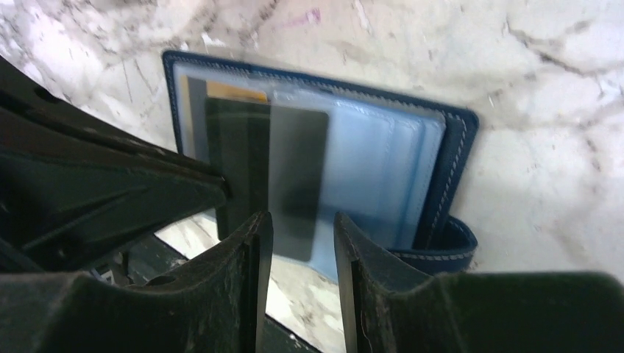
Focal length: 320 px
[request] From this vantage point, how far off is the black card at column 294, row 176?
[reply] Estimated at 5.8 inches.
[request] Am I right that the spot at column 73, row 189 is closer to the camera than the spot at column 174, row 220, or not? Yes or no?
[reply] Yes.
[request] Estimate the camera's range to the spot at column 87, row 56.
[reply] The camera is 9.8 inches from the spot at column 87, row 56.
[request] What is the depth value of the spot at column 441, row 67?
[reply] About 4.4 inches.
[request] Can you see whether the spot at column 430, row 245 or the spot at column 142, row 43 is farther from the camera?
[reply] Probably the spot at column 142, row 43.
[request] I want to know how far the spot at column 25, row 271 is from the camera.
[reply] Approximately 5.0 inches.
